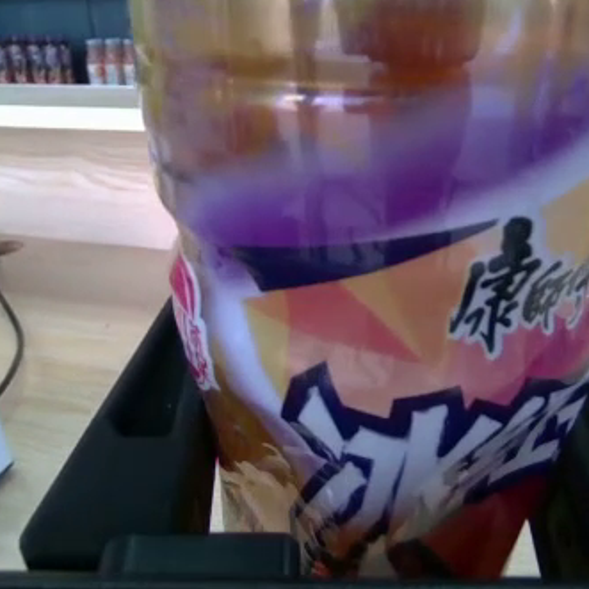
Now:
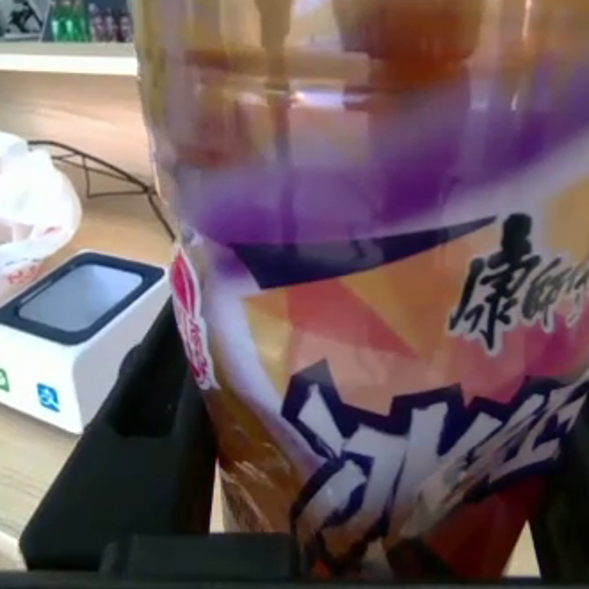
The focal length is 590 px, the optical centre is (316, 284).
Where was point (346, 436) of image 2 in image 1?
moved
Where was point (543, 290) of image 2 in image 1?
on the gripper
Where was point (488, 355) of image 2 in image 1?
moved
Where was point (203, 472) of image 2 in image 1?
on the gripper
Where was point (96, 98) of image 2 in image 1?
out of view
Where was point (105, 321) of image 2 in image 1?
out of view
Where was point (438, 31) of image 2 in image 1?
on the gripper
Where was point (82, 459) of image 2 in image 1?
on the gripper
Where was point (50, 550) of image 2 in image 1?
on the gripper
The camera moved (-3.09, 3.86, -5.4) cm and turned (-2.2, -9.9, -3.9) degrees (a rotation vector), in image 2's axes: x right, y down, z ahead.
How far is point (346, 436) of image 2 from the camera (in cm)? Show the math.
In image 1: it moved, so can't triangulate
Depth by eye ≈ 7.1 cm
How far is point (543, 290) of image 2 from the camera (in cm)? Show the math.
In image 1: it moves with the camera, so can't triangulate
Depth by eye ≈ 6.6 cm
